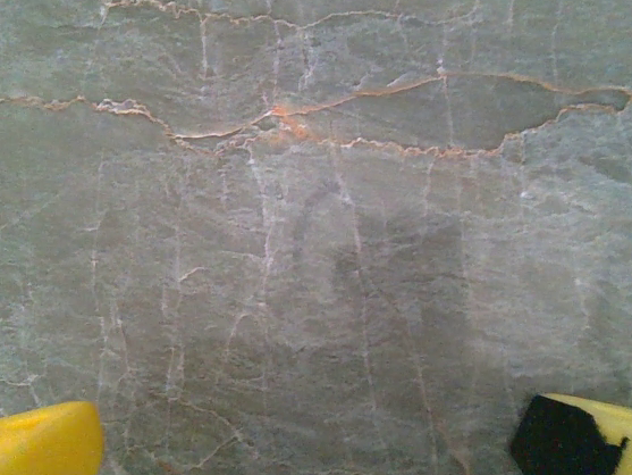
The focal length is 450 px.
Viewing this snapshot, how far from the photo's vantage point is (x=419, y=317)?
3.70 inches

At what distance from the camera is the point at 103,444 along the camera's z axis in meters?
0.10

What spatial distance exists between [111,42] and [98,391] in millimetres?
86

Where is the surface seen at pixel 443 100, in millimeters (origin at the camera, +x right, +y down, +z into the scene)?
(27, -29, 96)

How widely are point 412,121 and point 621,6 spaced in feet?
0.15

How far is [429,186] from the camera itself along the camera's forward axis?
9.5 centimetres

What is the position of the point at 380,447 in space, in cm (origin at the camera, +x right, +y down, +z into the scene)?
(1.4, 4.4, 9.3)

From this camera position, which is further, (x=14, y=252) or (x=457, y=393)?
(x=14, y=252)

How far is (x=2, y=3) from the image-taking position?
0.385 ft

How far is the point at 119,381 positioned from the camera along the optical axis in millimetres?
104

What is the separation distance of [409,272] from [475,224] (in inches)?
0.67

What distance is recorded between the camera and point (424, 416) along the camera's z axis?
3.64 inches

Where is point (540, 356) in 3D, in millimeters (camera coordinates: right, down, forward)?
(45, 24, 89)

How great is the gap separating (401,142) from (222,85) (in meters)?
0.04

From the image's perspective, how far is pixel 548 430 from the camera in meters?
0.09

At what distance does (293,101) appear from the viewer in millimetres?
102

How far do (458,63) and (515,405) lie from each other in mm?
72

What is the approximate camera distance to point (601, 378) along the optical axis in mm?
87

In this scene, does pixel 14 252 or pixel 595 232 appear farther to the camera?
pixel 14 252

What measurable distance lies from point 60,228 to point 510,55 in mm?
112
